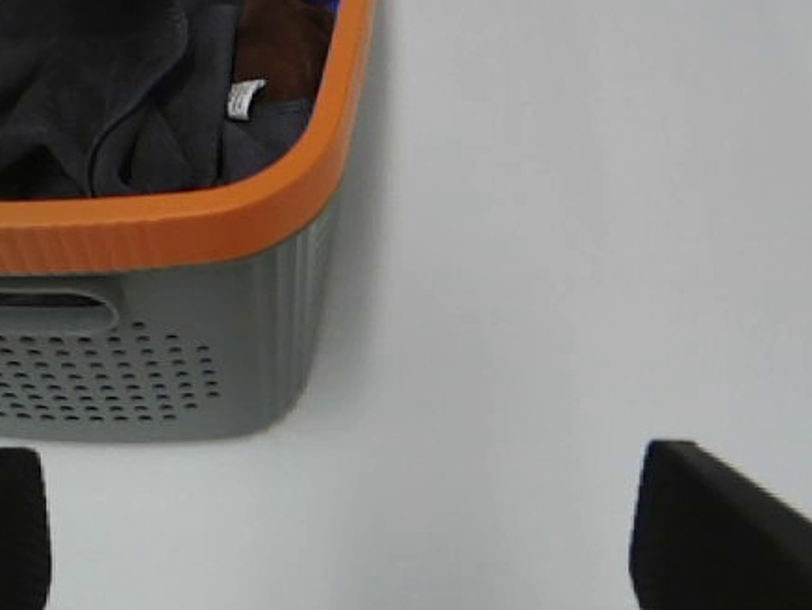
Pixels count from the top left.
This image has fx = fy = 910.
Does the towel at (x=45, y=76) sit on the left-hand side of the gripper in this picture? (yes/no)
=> Yes.
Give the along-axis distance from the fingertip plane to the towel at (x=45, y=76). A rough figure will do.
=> 13 in.
